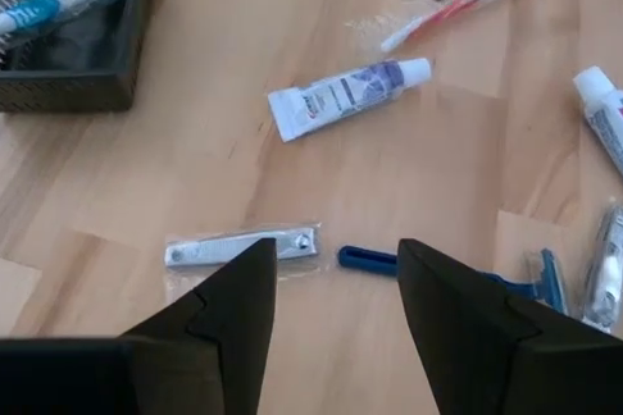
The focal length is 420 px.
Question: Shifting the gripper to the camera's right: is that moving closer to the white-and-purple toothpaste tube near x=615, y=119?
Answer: yes

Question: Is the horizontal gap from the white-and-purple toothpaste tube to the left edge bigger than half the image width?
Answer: yes

